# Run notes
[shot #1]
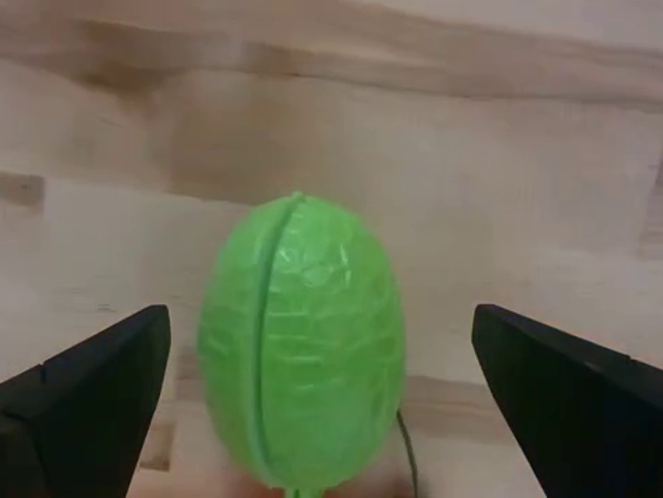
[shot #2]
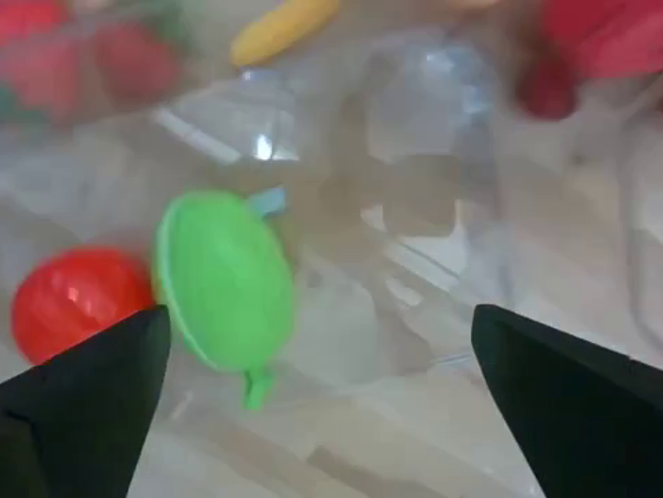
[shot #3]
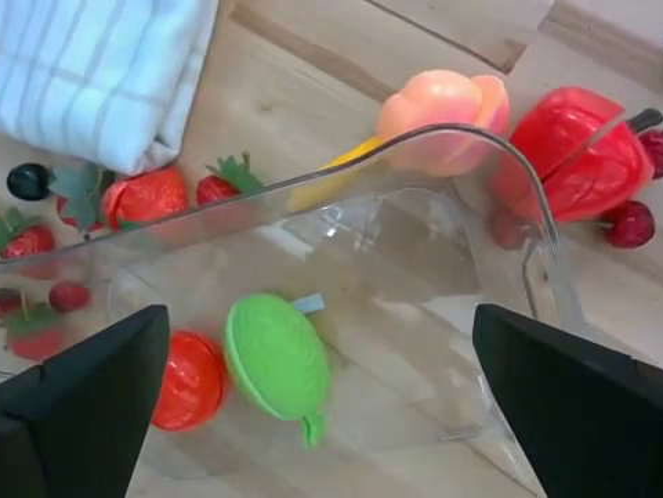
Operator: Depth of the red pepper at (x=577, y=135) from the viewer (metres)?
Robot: Around 0.195 m.
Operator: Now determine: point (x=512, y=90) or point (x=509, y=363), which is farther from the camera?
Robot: Point (x=512, y=90).
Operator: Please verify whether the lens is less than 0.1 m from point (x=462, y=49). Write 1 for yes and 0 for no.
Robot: 0
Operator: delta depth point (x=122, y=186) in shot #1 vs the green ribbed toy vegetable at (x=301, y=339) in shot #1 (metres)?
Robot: Around 0.030 m.
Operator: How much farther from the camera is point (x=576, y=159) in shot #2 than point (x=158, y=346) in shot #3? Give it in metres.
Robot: 0.097 m.
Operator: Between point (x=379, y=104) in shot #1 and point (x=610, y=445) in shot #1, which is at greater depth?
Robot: Point (x=379, y=104) in shot #1.
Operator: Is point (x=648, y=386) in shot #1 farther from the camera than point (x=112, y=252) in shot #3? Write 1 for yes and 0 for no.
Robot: 0
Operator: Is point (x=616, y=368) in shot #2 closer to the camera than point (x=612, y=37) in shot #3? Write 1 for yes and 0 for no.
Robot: 1
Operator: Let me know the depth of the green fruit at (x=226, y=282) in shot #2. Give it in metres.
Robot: Around 0.159 m.
